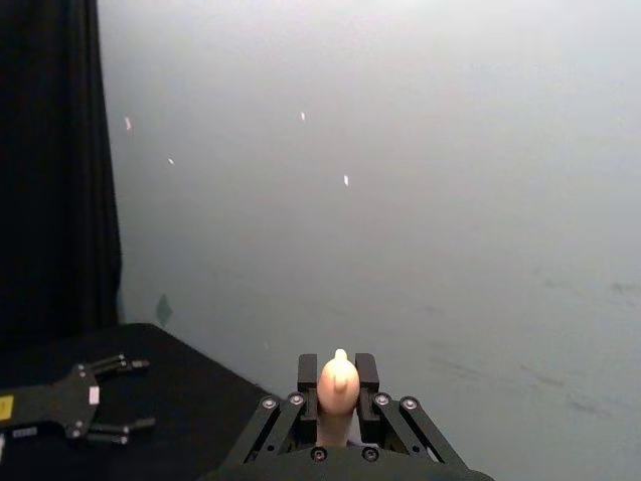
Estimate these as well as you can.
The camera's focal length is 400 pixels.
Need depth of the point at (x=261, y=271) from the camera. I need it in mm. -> 640 millimeters
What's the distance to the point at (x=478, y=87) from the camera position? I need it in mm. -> 393 millimeters
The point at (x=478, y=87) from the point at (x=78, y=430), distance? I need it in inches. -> 19.8 inches
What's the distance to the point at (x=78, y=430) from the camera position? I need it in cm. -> 36.1 centimeters
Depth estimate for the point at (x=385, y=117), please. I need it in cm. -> 46.3 centimeters
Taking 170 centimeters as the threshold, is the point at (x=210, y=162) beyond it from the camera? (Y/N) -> N
